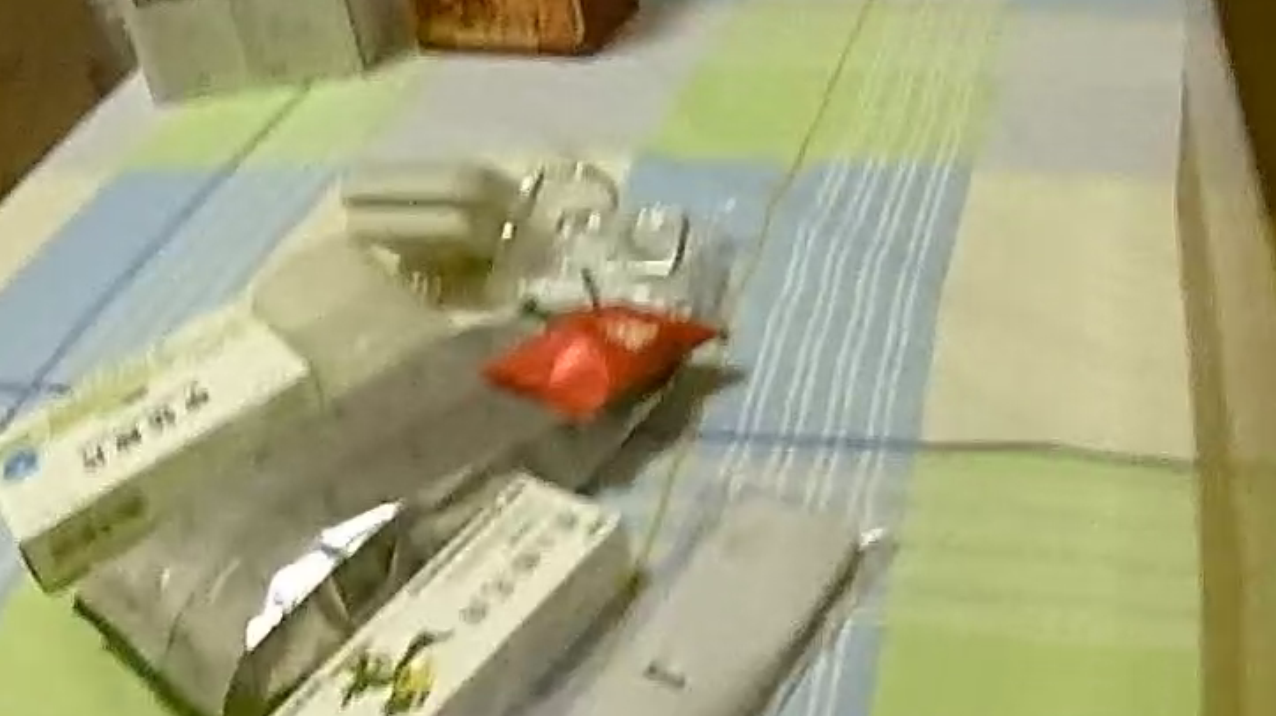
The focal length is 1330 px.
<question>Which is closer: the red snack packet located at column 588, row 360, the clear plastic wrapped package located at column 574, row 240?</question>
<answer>the red snack packet</answer>
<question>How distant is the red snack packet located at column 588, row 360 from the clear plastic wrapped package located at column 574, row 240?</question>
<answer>3.5 inches</answer>
